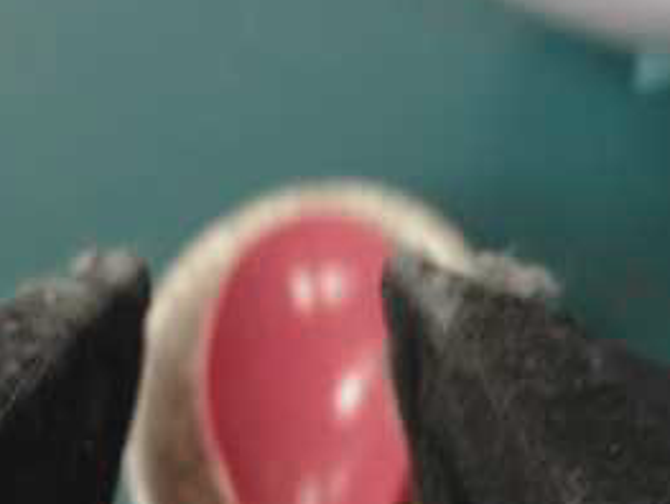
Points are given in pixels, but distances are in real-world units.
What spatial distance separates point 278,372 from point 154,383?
0.020 meters

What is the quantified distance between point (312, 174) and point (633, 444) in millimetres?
222

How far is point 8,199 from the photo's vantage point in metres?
0.342

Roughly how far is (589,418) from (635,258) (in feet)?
0.610

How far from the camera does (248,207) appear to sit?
32.4 cm

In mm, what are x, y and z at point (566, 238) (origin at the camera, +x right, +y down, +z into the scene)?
(42, -3, 301)

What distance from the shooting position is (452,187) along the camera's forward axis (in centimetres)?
31.5

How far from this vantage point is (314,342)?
0.271 metres

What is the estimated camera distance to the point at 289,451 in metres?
0.265

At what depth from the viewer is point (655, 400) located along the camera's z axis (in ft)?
0.377

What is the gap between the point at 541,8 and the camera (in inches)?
10.65

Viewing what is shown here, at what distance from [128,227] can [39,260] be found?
0.019 m

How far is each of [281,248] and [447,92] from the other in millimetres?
71

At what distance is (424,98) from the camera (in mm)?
330

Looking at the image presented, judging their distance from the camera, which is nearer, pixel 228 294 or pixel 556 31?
pixel 228 294

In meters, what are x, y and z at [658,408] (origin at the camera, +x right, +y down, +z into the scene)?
(0.022, 0.011, 0.113)

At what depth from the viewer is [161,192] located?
333mm

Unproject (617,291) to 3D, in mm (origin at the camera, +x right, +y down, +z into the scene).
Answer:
(49, 7, 291)

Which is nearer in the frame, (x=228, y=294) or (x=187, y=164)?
(x=228, y=294)

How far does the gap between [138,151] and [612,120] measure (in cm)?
9.7
